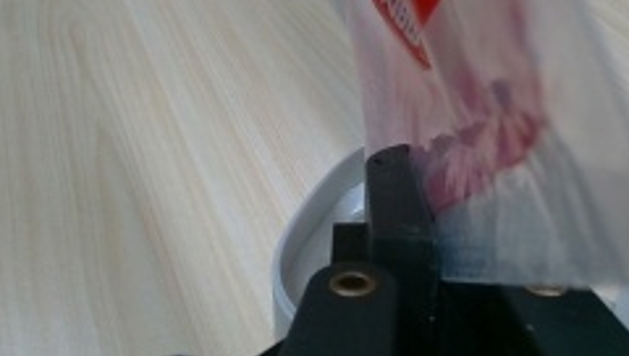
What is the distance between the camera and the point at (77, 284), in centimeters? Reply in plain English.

The z-distance from the camera to the point at (77, 284) is 25.8 cm.

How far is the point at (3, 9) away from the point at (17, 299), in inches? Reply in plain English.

A string stretched from the point at (3, 9) to the point at (17, 299) would measure 8.9 in.

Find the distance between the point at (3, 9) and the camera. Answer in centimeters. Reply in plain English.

The point at (3, 9) has a depth from the camera of 38.8 cm.

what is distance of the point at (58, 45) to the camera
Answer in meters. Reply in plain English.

Measured from the camera, the point at (58, 45) is 0.364 m away.

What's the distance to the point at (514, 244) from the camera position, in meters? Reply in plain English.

The range from the camera to the point at (514, 244) is 0.081 m.

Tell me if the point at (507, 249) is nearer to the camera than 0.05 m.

no

